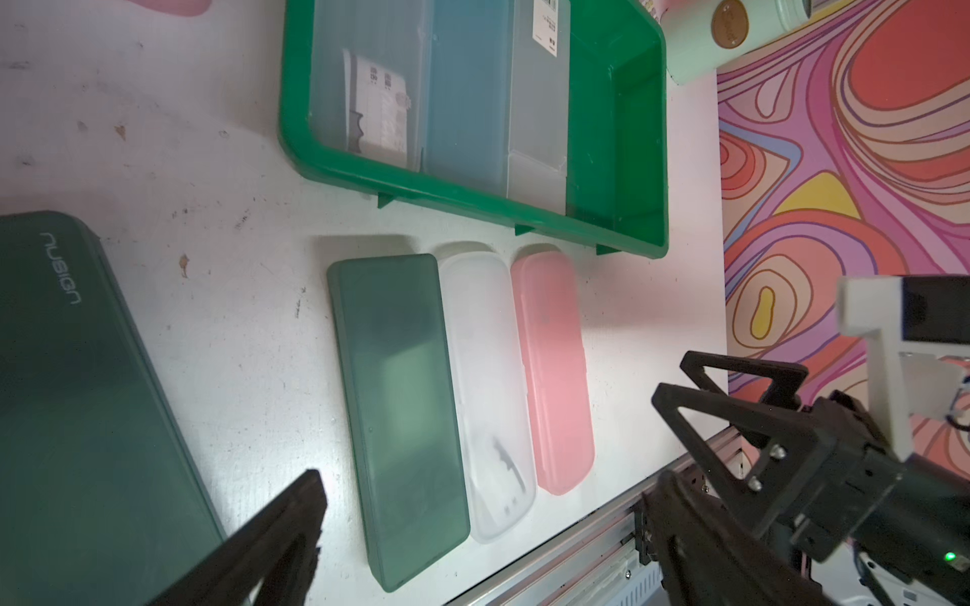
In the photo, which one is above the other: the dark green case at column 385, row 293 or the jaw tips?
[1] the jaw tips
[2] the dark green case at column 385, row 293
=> [2]
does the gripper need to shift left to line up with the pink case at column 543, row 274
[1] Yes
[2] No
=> [2]
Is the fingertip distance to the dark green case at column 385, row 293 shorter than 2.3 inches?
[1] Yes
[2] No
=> [2]
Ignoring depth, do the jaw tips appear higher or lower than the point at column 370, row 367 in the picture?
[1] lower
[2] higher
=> [1]
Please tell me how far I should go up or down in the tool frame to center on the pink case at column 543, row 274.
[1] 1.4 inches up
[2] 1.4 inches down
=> [2]
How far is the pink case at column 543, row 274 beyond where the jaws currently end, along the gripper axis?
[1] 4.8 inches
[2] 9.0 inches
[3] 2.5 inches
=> [2]
